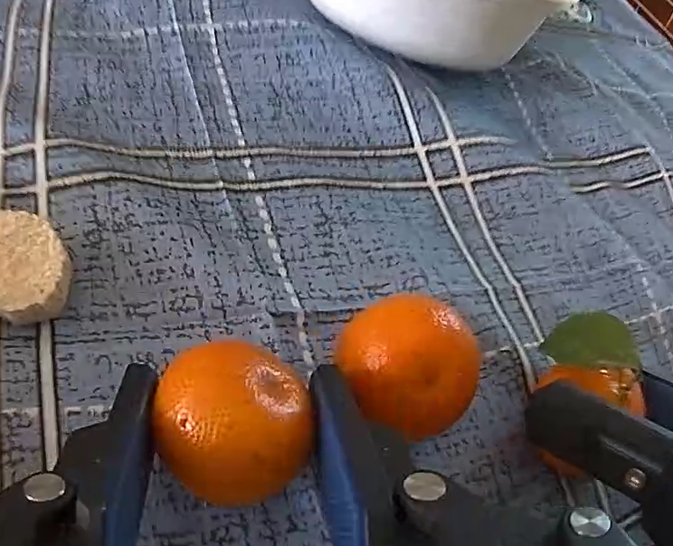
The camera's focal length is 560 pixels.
Estimate how far from the lens point (34, 72) is.
Depth: 6.9 inches.
From where the camera is, is point (176, 505) the more distant one compared to point (647, 136)?
no
I need the actual distance from point (563, 216) to point (34, 72), not the on-screen one.
Best guess: 8.6 inches.
Compute the norm of the vector from point (647, 136) to point (176, 505).
12.9 inches or so.
Let me know the depth of point (653, 444).
Estimated at 4.4 inches.
Okay, how far behind point (220, 539) does point (563, 362) sit?
Looks like 1.3 inches.
I want to know how far point (563, 216) is from the camera.
About 8.6 inches from the camera.
